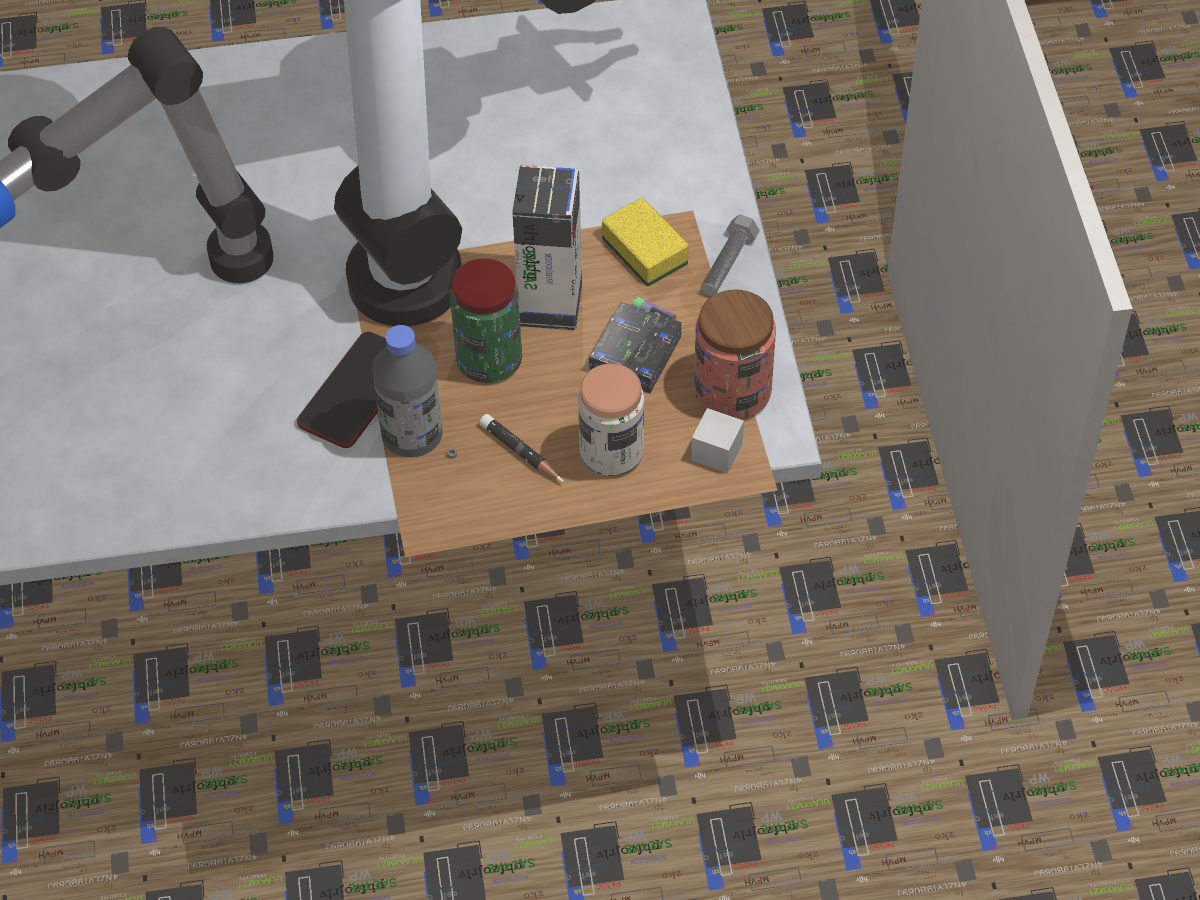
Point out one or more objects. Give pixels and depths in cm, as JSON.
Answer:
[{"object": "bottle", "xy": [407, 395], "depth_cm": 263.6}, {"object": "box", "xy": [637, 343], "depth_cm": 277.9}]

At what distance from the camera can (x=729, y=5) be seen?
157.55 inches

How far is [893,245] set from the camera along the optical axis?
3604 millimetres

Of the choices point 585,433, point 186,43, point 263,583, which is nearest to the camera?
point 585,433

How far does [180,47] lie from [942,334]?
120.8 centimetres

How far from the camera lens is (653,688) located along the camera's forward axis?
3279mm

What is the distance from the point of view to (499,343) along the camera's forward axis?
107.28 inches

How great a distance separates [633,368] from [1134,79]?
147.1 cm

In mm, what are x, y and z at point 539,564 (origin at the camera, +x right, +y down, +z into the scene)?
(-82, 155, 3393)

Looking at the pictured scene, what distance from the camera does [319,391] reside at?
109.07 inches

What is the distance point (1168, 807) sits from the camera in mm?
3171

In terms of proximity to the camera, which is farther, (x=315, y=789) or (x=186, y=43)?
(x=186, y=43)

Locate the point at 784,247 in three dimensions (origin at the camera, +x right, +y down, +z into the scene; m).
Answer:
(0.272, -0.299, 3.710)

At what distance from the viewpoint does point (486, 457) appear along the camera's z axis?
8.944ft

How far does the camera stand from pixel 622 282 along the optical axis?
286.5 centimetres

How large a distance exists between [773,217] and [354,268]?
106.3 centimetres

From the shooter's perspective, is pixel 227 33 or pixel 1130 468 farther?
pixel 227 33

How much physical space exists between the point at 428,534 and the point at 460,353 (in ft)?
0.710
